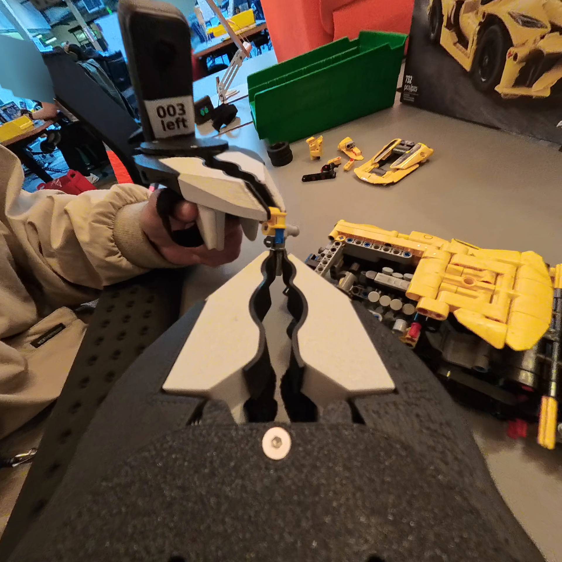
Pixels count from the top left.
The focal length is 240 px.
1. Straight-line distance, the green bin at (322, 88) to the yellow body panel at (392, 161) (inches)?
8.1 in.
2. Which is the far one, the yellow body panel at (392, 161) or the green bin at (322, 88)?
The green bin.
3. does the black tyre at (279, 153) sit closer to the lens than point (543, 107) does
No.
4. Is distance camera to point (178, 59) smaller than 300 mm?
Yes.
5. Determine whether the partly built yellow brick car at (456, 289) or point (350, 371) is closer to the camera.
Point (350, 371).
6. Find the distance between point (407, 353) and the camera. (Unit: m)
0.074 m.
